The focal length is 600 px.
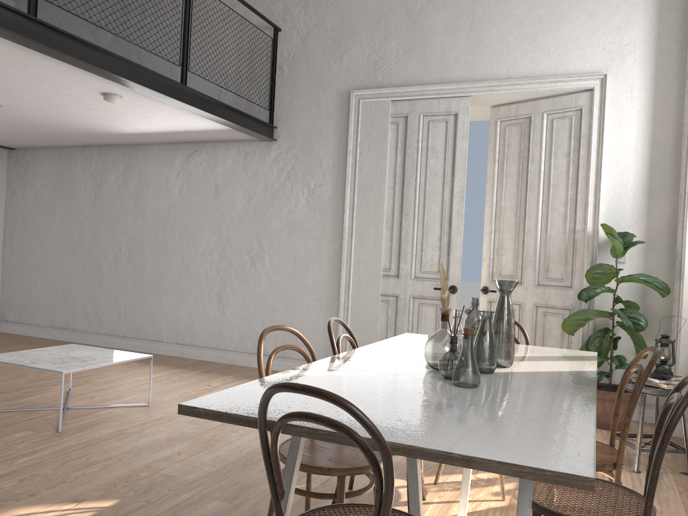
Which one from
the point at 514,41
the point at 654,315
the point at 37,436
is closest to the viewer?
the point at 37,436

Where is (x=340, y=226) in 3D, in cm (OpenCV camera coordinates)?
(-3, -37, 609)

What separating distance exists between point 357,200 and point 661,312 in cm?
292

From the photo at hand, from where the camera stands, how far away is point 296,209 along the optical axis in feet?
20.7

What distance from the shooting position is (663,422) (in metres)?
2.08

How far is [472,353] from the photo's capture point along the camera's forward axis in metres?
2.16

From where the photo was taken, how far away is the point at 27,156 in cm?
788

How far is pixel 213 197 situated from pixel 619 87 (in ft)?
13.8

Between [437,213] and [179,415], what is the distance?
2970 millimetres

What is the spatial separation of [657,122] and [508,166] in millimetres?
1318

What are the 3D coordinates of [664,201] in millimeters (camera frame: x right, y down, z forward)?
(2661, -514, 4943)

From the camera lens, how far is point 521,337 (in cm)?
560

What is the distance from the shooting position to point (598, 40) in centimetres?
516

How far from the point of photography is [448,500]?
3.09 metres

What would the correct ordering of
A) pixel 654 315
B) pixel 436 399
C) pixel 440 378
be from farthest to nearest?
1. pixel 654 315
2. pixel 440 378
3. pixel 436 399

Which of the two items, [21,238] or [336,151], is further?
[21,238]

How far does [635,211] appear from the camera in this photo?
5027 mm

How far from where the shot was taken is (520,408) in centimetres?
187

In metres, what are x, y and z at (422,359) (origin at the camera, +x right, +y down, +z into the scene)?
(0.36, 0.44, 2.73)

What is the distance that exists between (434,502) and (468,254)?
147 ft

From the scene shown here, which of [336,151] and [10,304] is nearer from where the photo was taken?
[336,151]

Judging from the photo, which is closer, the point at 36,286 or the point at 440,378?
the point at 440,378

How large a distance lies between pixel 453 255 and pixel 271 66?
276cm
